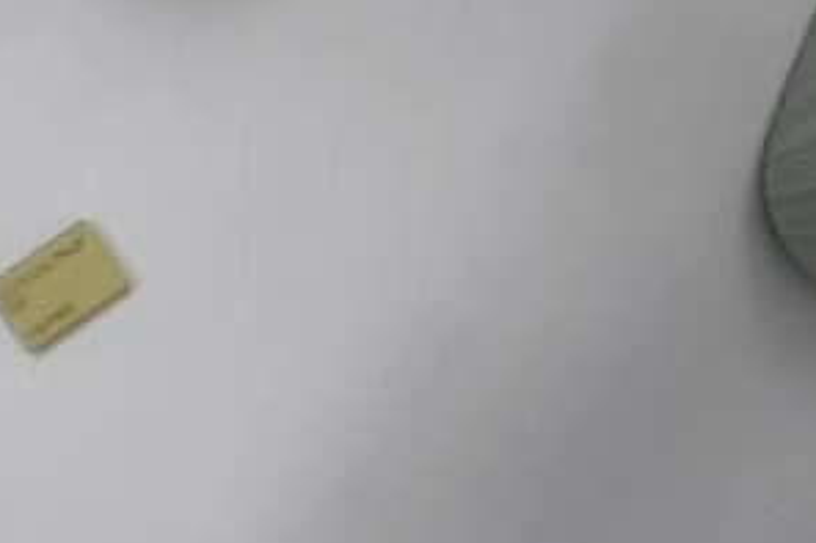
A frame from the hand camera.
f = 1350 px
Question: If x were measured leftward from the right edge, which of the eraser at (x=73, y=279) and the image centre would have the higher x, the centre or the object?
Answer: the object

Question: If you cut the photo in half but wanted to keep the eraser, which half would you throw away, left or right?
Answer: right

